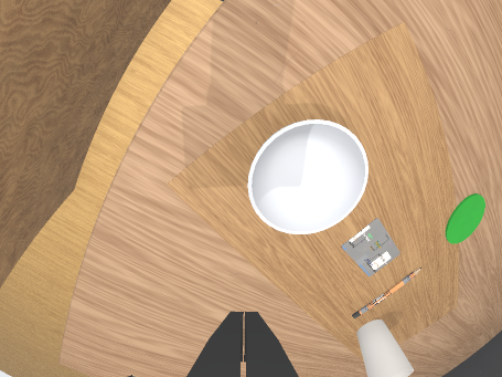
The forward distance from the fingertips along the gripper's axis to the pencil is 6.3 inches.
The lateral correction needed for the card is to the right.
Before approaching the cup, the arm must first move 8.4 inches to the right and 9.0 inches down.
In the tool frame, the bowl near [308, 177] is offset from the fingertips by 2.2 inches to the right, 1.8 inches up and 4.6 inches forward.
